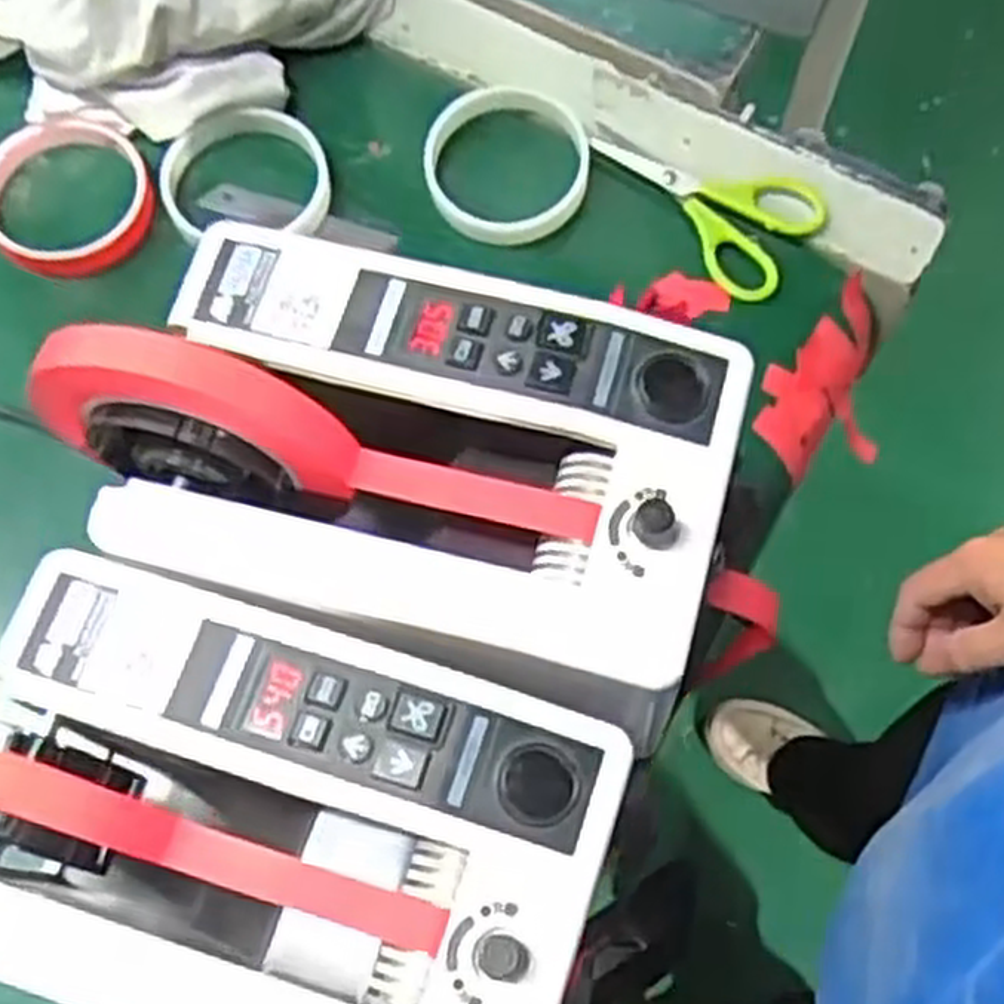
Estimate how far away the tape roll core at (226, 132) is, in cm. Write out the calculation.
Edges: (157, 177), (331, 177)
Real size ≈ 8.9 cm
Size in the image = 331 − 157 = 174 px
Focal length ≈ 1150 px
Distance = focal length × real size / size in the image = 1150 × 8.9 / 174 = 58.8 cm
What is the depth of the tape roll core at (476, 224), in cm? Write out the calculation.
Edges: (422, 165), (590, 165)
Real size ≈ 8.7 cm
Size in the image = 590 − 422 = 168 px
Distance = focal length × real size / size in the image = 1150 × 8.7 / 168 = 59.6 cm
